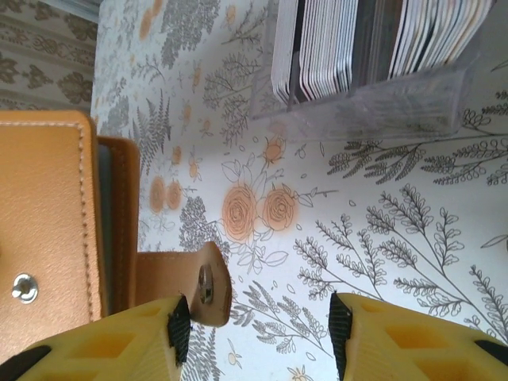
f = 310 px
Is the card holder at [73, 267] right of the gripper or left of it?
Left!

